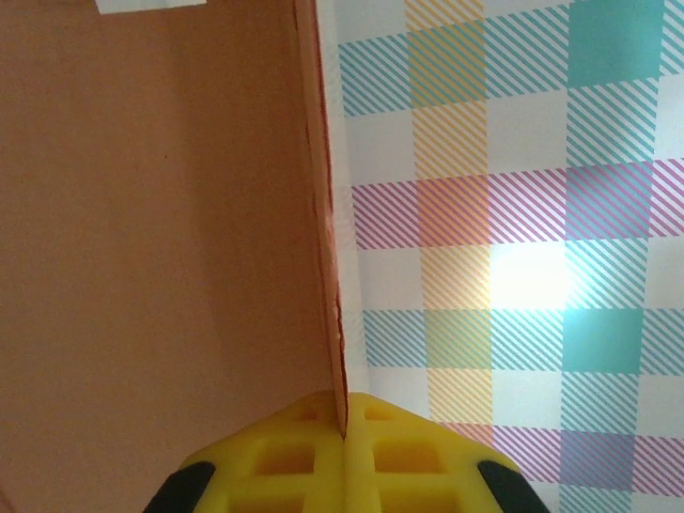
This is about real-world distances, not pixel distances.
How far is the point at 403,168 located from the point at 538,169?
0.523ft

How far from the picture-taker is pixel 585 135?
475 millimetres

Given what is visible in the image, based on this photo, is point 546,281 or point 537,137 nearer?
point 537,137

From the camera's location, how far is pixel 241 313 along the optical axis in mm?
114

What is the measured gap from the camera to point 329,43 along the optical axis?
1.578 feet

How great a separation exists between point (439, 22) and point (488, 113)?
0.391ft

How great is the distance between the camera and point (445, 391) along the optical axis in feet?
1.96

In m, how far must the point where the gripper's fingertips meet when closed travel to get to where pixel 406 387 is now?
0.55

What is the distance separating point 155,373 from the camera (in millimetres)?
118

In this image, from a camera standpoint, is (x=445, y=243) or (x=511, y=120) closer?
(x=511, y=120)

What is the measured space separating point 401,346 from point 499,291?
0.508ft

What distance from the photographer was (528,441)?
0.58 metres

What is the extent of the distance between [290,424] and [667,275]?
57.2 centimetres

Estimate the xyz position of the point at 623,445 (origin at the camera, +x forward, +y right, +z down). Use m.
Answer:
(0.551, 0.380, 0.248)

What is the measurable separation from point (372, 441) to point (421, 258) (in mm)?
499

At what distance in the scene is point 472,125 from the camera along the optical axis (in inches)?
19.76

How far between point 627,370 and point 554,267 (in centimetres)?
16.3

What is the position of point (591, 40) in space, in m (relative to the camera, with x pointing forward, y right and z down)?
(0.451, 0.276, -0.237)

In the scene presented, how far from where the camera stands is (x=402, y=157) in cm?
53.1

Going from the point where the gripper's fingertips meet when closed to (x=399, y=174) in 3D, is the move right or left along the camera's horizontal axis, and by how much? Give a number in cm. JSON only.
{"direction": "right", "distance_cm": 7.8}

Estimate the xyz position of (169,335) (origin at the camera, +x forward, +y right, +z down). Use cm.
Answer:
(11.5, -4.6, 2.1)

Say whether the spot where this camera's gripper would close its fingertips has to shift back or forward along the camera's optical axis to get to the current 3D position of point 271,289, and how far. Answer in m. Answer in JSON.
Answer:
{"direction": "forward", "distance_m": 0.020}

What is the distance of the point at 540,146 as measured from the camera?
490 millimetres

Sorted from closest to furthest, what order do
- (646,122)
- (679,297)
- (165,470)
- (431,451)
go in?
(431,451) < (165,470) < (646,122) < (679,297)

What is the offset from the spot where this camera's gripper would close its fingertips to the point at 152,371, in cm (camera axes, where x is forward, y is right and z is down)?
(2.5, -5.3, -0.3)

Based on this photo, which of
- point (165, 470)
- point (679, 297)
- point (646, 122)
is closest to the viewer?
point (165, 470)

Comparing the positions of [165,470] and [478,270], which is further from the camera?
[478,270]
